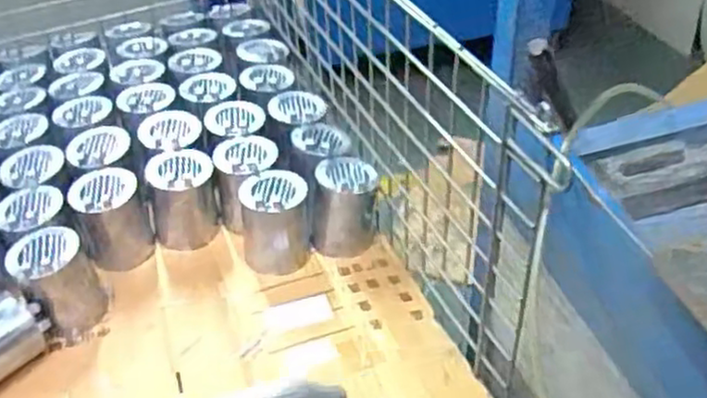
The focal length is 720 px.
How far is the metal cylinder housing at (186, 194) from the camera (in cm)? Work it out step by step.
Edges: (181, 149), (181, 251)
Actual span ≈ 14.2 cm
Apparent span = 251 − 149 = 102 px
Distance = focal length × actual span ÷ apparent span = 720 × 14.2 ÷ 102 = 100.2 cm
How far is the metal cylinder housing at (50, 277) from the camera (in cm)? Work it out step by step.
Edges: (25, 235), (91, 332)
Actual span ≈ 14.7 cm
Apparent span = √((91 − 25)² + (332 − 235)²) = 117 px
Distance = focal length × actual span ÷ apparent span = 720 × 14.7 ÷ 117 = 90.5 cm
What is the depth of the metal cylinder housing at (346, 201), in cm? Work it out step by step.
Edges: (348, 156), (344, 258)
Actual span ≈ 14.2 cm
Apparent span = √((348 − 344)² + (258 − 156)²) = 102 px
Distance = focal length × actual span ÷ apparent span = 720 × 14.2 ÷ 102 = 100.2 cm
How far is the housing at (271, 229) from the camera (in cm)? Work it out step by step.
Edges: (271, 170), (279, 275)
Actual span ≈ 14.3 cm
Apparent span = √((279 − 271)² + (275 − 170)²) = 105 px
Distance = focal length × actual span ÷ apparent span = 720 × 14.3 ÷ 105 = 98.1 cm
